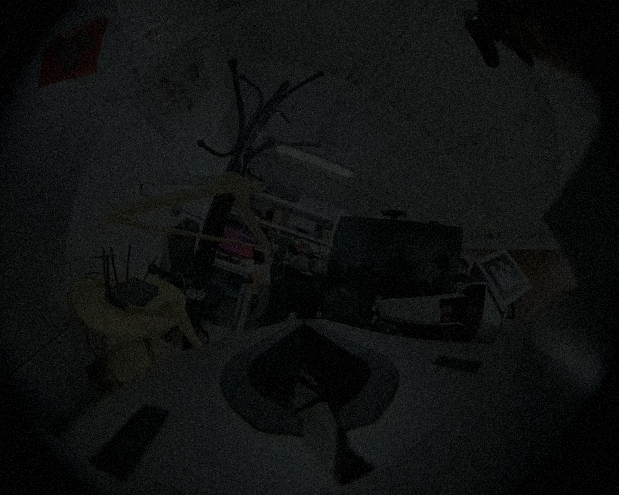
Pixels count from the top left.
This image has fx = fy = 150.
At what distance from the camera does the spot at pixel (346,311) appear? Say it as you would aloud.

one hundred six centimetres

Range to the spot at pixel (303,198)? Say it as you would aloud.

three hundred fifty-eight centimetres

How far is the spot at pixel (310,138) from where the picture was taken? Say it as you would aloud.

two hundred seven centimetres

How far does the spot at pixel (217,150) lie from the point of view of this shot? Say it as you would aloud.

one hundred fifty-three centimetres

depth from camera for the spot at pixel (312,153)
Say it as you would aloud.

one hundred eighty-four centimetres

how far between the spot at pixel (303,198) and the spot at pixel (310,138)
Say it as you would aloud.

one hundred sixty-two centimetres

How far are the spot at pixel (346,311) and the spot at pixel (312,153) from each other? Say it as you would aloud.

one hundred ninety-six centimetres

